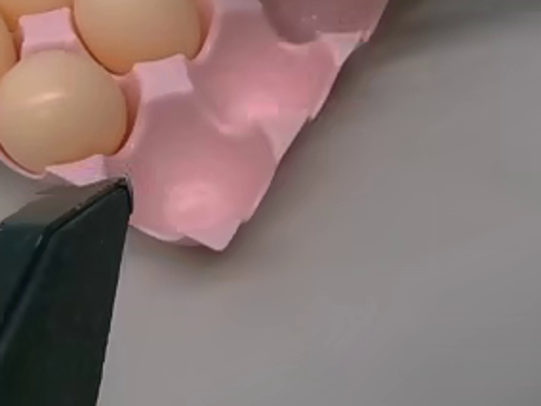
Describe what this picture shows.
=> A pink egg carton with some eggs and some empty cups sits on a plain surface, with a dark gripper finger at the lower left.
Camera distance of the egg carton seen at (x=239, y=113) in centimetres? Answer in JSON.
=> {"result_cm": 25.3}
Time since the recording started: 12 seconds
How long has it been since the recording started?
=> It has been 12 seconds since the recording started.
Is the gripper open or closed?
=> Can't tell; only one finger is visible
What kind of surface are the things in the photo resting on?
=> A plain grey surface
